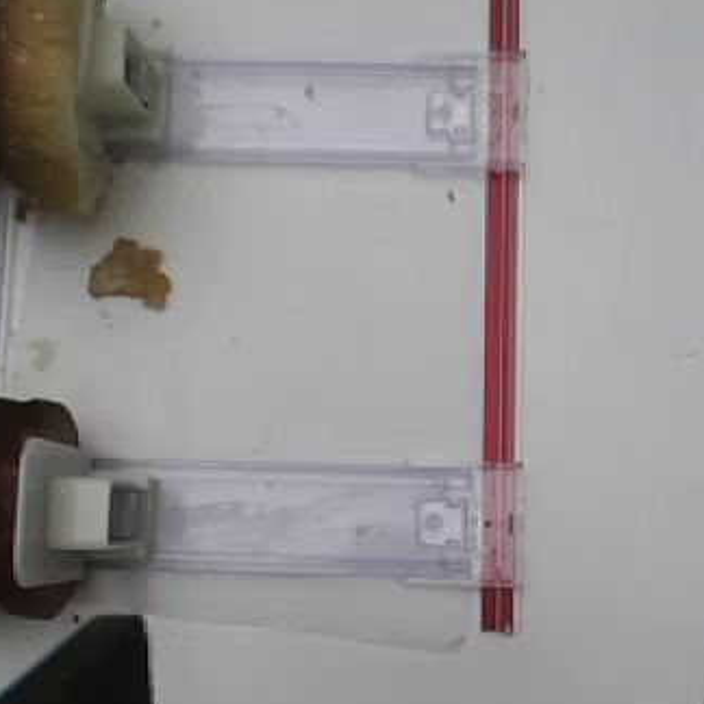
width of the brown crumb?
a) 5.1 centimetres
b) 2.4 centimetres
b
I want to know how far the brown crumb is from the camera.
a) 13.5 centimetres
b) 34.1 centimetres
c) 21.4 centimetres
b
